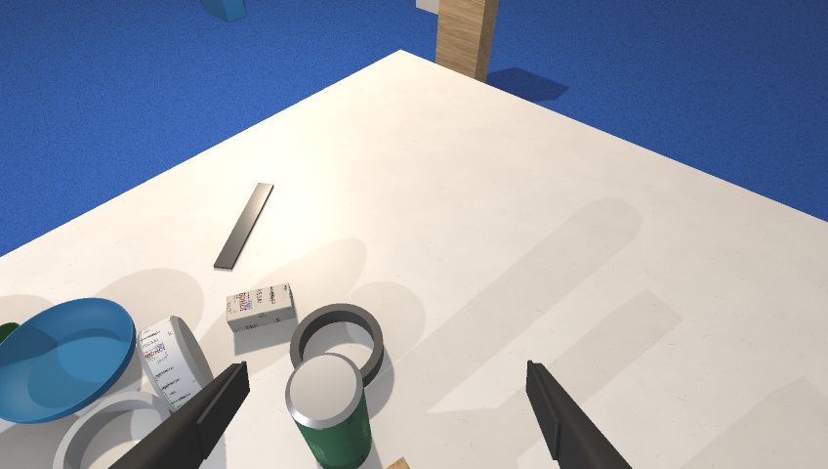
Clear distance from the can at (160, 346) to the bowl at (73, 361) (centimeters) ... 2
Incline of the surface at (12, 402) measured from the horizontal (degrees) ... 39
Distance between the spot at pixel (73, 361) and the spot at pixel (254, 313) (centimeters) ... 18
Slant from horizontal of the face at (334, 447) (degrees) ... 90
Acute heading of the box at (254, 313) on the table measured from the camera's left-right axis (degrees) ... 17
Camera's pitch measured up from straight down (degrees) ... 42
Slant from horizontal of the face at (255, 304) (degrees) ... 0
